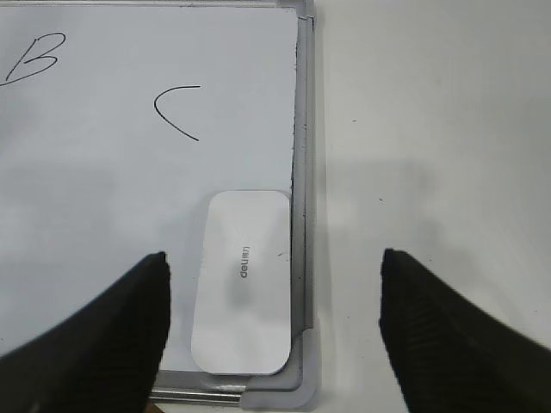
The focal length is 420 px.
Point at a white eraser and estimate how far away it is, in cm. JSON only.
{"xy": [243, 280], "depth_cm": 27.2}
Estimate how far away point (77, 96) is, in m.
0.421
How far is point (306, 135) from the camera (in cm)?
39.2
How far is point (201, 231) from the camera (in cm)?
33.0
